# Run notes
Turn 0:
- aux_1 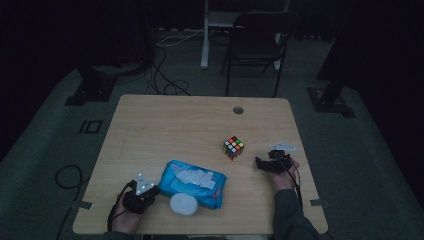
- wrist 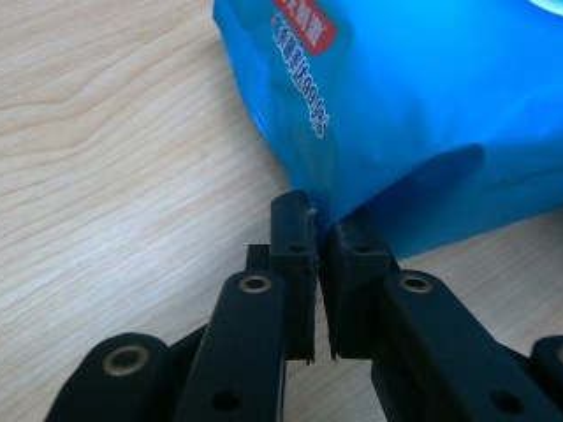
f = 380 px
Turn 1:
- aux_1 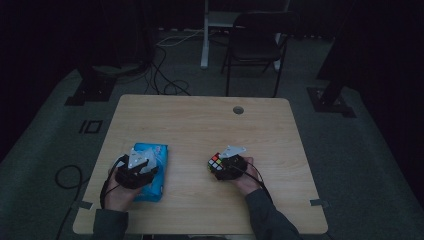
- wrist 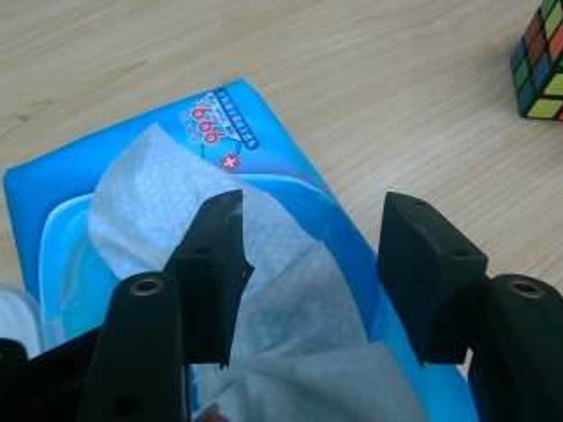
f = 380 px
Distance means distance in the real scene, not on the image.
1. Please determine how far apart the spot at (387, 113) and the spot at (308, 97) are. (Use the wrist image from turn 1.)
53 millimetres.
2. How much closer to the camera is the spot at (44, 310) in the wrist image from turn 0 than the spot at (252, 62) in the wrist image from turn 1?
156 millimetres.
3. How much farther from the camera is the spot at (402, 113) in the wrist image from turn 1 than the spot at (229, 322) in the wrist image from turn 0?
182 millimetres.
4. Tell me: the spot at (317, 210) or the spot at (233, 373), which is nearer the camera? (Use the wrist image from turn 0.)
The spot at (233, 373).
